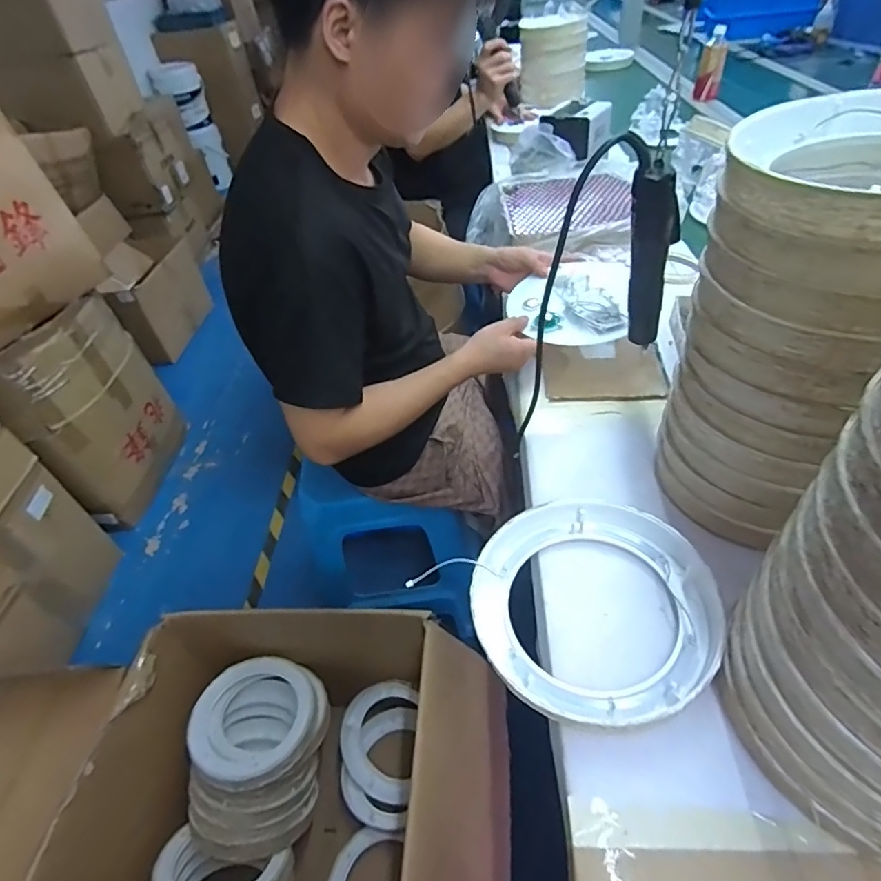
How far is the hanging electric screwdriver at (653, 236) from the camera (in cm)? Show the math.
Edges: (655, 150), (647, 345)
True span parallel to the image plane ≈ 20.6 cm
Apparent span = √((655 - 647)² + (345 - 150)²) = 195 px
Focal length ≈ 520 px
Depth = focal length · true span / apparent span = 520 · 20.6 / 195 = 54.9 cm
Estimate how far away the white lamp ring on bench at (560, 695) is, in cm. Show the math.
Edges: (471, 615), (724, 615)
True span parallel to the image plane ≈ 23.4 cm
Apparent span = 724 - 471 = 253 px
Depth = focal length · true span / apparent span = 520 · 23.4 / 253 = 48.1 cm
